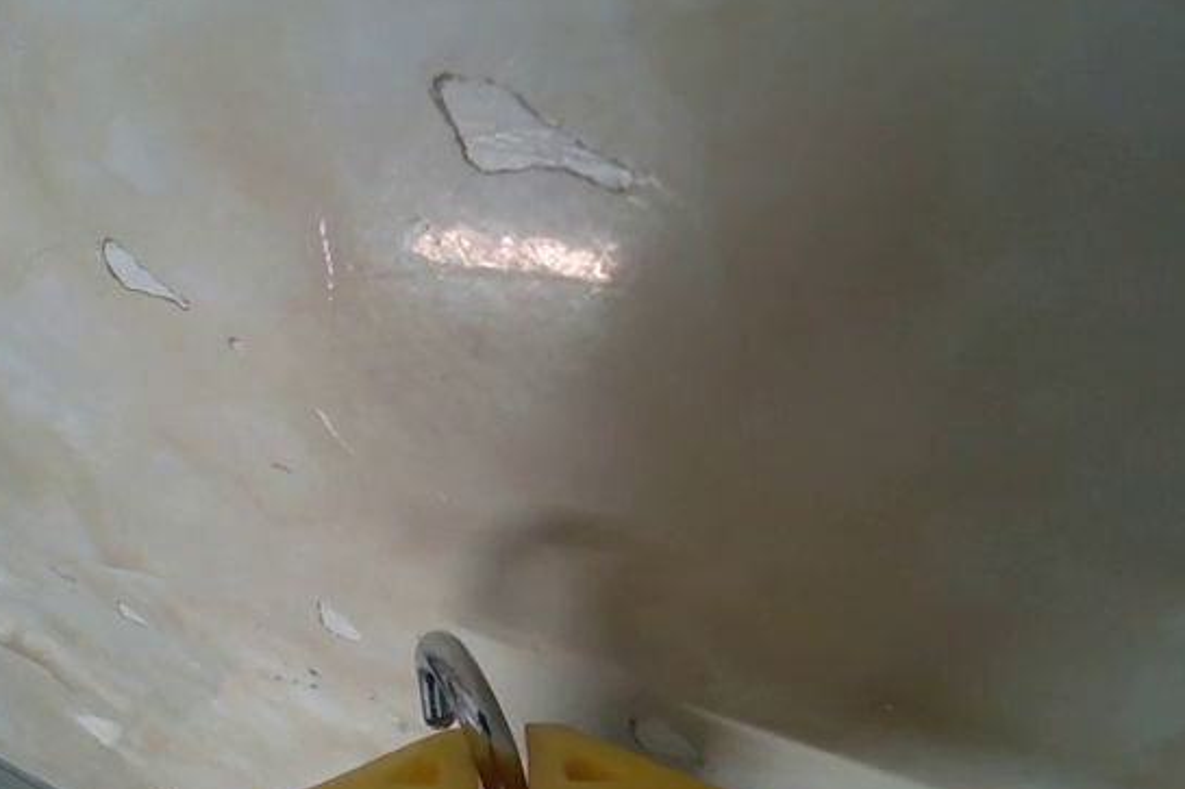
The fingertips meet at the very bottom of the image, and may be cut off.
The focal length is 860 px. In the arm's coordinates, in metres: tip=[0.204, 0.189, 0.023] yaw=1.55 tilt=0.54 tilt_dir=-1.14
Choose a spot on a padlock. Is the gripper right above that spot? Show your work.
Padlock: pixel (462, 703)
Going straight down, the gripper lands at: (559, 672)
Gap right in the picture: about -0.005 m
Gap up in the picture: about 0.008 m, after correcting for the viewing angle (in raw pixels, the point is below the landing spot)
Picture right, in the arm's axes = (cos(yaw), sin(yaw)) = (cos(1.55), sin(1.55)) = (0.021, 1.000)
Picture up, in the arm's axes = (-sin(yaw), cos(yaw)) = (-1.000, 0.021)
Move = gap right * picture right + gap up * picture up = -0.005 * (0.021, 1.000) + 0.008 * (-1.000, 0.021) = (-0.008, -0.005) m
Target = tip + move = (0.204, 0.189) + (-0.008, -0.005) = (0.196, 0.184) m
Distance to move = sqrt((-0.008)^2 + (-0.005)^2) = 0.009 m
Lined up (within 0.02 m)? 0.009 < 0.02, so yes
